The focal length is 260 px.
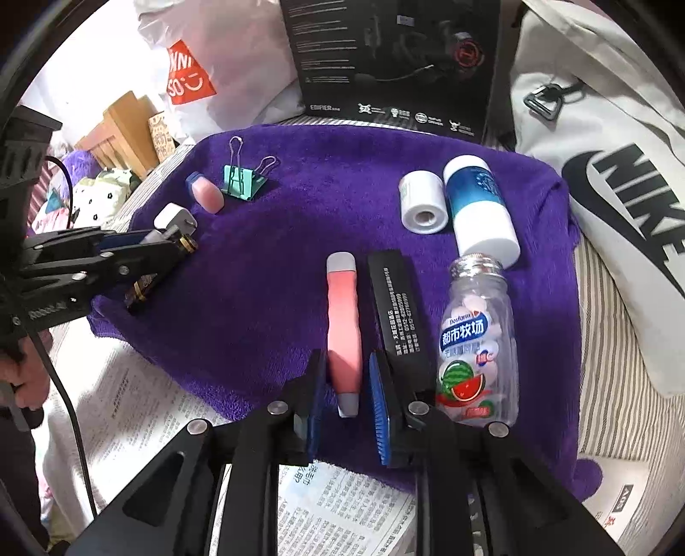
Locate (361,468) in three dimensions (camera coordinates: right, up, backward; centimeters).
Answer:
(0.6, -8.3, -10.2)

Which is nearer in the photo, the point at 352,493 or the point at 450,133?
the point at 352,493

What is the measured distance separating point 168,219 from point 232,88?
6.65 inches

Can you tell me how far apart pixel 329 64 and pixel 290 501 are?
359 mm

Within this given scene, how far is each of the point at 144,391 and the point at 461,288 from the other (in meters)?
0.214

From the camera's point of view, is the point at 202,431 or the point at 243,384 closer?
the point at 202,431

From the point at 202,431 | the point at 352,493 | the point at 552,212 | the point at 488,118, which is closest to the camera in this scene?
the point at 202,431

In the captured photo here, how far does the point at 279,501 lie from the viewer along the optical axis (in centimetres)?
10.2

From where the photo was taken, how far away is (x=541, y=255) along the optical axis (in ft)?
0.420

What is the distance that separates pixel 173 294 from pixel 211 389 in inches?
4.24

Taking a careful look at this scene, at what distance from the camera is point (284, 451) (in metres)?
0.065

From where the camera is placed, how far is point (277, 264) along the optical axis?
165 mm

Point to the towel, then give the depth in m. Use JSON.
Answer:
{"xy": [300, 240], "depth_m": 0.172}

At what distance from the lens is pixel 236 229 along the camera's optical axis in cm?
18.7

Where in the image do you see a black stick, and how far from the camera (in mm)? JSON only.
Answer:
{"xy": [396, 308], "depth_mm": 129}

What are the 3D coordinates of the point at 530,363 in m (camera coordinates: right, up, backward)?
(0.096, -0.038, -0.111)

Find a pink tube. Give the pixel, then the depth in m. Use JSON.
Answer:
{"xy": [343, 325], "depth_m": 0.127}

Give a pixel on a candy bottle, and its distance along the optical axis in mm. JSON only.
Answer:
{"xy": [475, 342], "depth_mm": 93}

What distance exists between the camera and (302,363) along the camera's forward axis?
0.436ft

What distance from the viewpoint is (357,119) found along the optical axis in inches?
9.99

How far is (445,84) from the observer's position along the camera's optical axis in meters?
0.173
